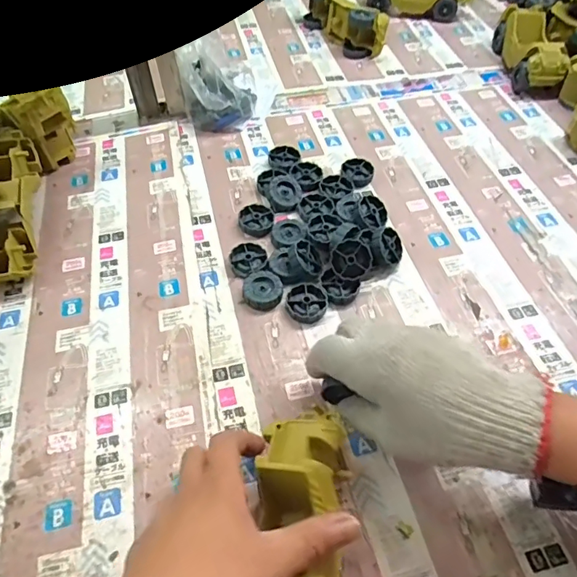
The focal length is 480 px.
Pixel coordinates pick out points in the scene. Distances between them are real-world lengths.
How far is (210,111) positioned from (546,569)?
56.9 cm

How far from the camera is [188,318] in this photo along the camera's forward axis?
45.1 cm

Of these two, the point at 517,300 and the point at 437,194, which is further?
the point at 437,194

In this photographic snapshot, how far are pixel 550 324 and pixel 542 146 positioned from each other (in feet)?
0.888

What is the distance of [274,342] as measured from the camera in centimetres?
43.9

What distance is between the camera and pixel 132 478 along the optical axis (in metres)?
0.367

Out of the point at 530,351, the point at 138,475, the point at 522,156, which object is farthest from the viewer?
the point at 522,156

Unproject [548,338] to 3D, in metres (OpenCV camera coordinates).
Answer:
(0.239, 0.046, 0.447)

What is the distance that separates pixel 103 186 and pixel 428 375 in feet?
1.448

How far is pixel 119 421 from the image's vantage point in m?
0.394

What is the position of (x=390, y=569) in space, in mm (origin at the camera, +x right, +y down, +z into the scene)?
(70, 194, 334)

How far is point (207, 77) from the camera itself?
0.604 m

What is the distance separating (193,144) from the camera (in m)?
0.605

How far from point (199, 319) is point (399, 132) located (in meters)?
0.375

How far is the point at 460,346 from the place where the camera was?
333 mm

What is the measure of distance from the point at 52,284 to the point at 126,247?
82 millimetres

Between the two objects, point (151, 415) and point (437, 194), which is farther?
point (437, 194)

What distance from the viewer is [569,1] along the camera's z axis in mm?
688

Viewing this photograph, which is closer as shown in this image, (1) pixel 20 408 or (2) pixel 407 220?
(1) pixel 20 408

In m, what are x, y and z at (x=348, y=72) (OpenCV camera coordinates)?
(0.090, -0.324, 0.716)

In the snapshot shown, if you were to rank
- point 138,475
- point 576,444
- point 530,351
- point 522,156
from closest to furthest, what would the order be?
point 576,444, point 138,475, point 530,351, point 522,156

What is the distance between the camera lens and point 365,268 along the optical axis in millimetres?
463

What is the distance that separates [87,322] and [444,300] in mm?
346
